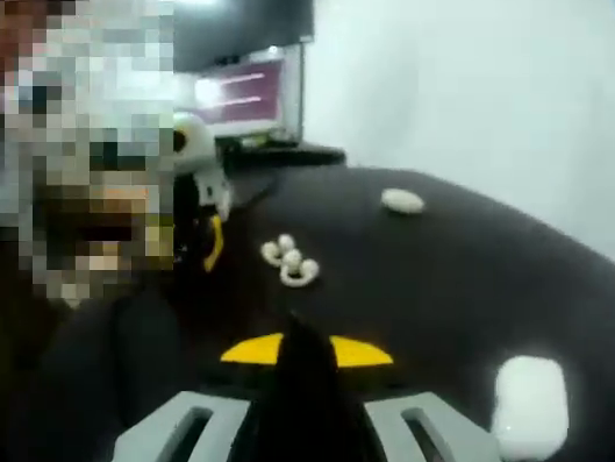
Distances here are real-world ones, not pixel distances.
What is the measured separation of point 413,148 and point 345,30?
2.989ft

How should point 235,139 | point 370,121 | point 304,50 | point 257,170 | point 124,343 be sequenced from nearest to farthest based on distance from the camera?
1. point 124,343
2. point 235,139
3. point 257,170
4. point 370,121
5. point 304,50

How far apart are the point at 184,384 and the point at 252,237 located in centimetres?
17.3

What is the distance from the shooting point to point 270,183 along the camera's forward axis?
0.500 m

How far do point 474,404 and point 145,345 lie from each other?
0.580 ft

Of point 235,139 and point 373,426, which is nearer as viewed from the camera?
point 373,426

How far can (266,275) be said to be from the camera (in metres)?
0.188

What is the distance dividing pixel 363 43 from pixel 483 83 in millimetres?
777

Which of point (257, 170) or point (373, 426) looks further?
point (257, 170)

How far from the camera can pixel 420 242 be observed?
0.245 metres

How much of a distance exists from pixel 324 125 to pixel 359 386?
1.813m

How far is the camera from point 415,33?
584mm

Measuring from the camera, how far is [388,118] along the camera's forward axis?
899 millimetres

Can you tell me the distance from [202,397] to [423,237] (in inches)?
10.18

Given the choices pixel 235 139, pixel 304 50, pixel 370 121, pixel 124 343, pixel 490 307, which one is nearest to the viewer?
pixel 124 343

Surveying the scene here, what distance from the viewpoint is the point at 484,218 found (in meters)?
0.328

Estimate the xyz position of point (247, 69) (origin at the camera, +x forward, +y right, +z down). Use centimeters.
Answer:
(69.0, -20.6, -54.8)

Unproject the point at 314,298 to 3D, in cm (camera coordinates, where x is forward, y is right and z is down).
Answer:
(16.2, 0.5, 4.6)

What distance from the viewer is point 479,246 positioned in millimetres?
233

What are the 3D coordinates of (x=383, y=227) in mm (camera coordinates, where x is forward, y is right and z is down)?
(282, 89, -4)

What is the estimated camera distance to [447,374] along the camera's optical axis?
96 mm

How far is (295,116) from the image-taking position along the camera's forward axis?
7.519 feet

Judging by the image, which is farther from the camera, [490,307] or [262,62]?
[262,62]
